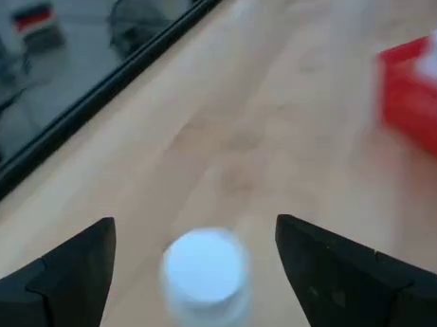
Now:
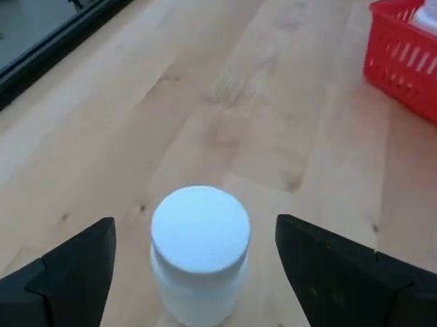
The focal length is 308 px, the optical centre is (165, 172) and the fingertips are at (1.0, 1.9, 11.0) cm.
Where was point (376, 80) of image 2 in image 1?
[389, 123]
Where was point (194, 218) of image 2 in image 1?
[200, 258]
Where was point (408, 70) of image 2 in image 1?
[415, 115]
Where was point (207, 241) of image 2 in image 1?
[210, 276]
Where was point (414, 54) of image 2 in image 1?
[420, 100]
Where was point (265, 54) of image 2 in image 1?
[284, 99]
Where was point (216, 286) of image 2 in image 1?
[221, 315]
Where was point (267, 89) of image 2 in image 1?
[285, 133]
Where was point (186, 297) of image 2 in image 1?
[198, 323]
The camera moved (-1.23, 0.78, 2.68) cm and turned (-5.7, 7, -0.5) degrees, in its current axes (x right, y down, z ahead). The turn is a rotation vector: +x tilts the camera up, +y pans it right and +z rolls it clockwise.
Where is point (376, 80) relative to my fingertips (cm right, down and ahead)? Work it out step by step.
In image 1: (389, 123)
Lens distortion: small
Corrected for the turn = (389, 123) rotated by (5.7, -7, 0.5) degrees = (340, 98)
Parallax in x = 340 − 376 = -36 px
Pixels from centre = 340 − 165 = 175 px
Depth = (focal length × move right − pixels from centre × move ahead) / parallax = (308 × (-1.23) − 175 × 2.68) / (-36) = (-378.84 − 469) / (-36) = -847.84 / (-36) = 23.6 cm
Right of the camera ≈ 16.4 cm
Down from the camera ≈ -7.2 cm
From the fingertips = (right, down, depth) − fingertips = (16.4, -7.2, 23.6) − (1.0, 1.9, 11.0) = (15.4, -9.1, 12.6) cm
Would the fingertips close on that exact spot? no
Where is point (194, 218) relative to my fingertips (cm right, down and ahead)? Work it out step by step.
In image 1: (200, 258)
Lens distortion: small
Corrected for the turn = (200, 258) rotated by (5.7, -7, 0.5) degrees = (161, 225)
Parallax in x = 161 − 194 = -33 px
Pixels from centre = 161 − 165 = -4 px
Depth = (focal length × move right − pixels from centre × move ahead) / parallax = (308 × (-1.23) − (-4) × 2.68) / (-33) = (-378.84 − (-10.72)) / (-33) = -368.12 / (-33) = 11.2 cm
Right of the camera = (x − centre x) × depth / focal length = (194 − 165) × 11.2 / 308 = 1.1 cm
Down from the camera = (y − centre y) × depth / focal length = (218 − 172) × 11.2 / 308 = 1.7 cm
From the fingertips = (right, down, depth) − fingertips = (1.1, 1.7, 11.2) − (1.0, 1.9, 11.0) = (0.1, -0.2, 0.2) cm
Would the fingertips close on that exact spot? yes
